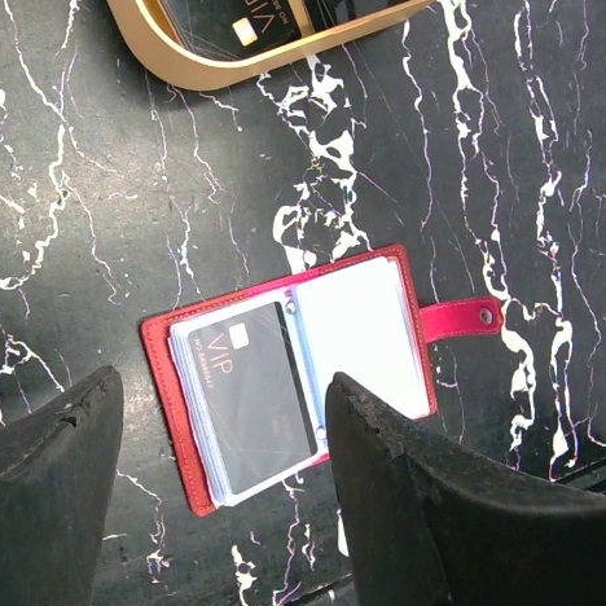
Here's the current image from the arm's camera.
Is the part of the tan tray near [181, 67] lost if only the right half of the frame is kept? yes
If the image were rotated 180 degrees, which side would the tan tray near [181, 67] be on, left or right? right
